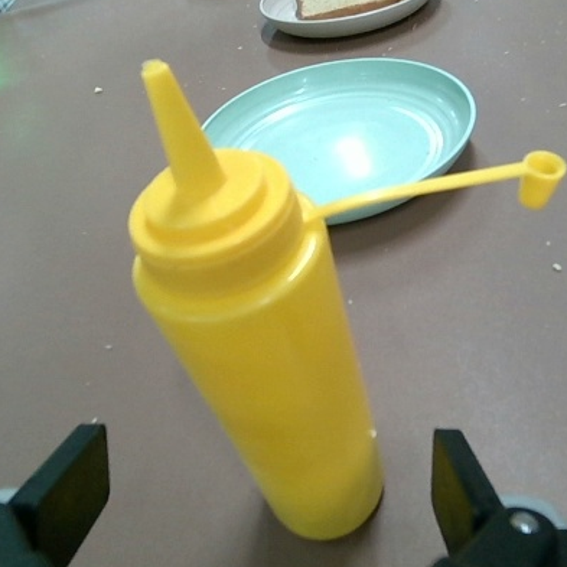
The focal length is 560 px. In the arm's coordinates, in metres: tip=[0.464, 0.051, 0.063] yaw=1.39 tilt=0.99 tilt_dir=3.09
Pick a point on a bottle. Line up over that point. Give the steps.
Bottle: at (251, 335)
Spot straight below the gripper: (275, 441)
Offset right in the picture: about 0.009 m, ignoring height (the point only appears left of the landing spot because of the viewpoint)
Offset up in the picture: about -0.007 m, ignoring height (the point only appears above the landing spot because of the viewpoint)
Picture right, in the arm's axes = (cos(yaw), sin(yaw)) = (cos(1.39), sin(1.39)) = (0.180, 0.984)
Picture up, in the arm's axes = (-sin(yaw), cos(yaw)) = (-0.984, 0.180)
Move = offset right * picture right + offset up * picture up = 0.009 * (0.180, 0.984) + (-0.007) * (-0.984, 0.180) = (0.009, 0.008) m
New position = tip + move = (0.464, 0.051) + (0.009, 0.008) = (0.473, 0.059) m
Length of the move = sqrt(0.009^2 + 0.008^2) = 0.012 m
Lined up to begin with (within 0.02 m)? 0.012 < 0.02, so yes
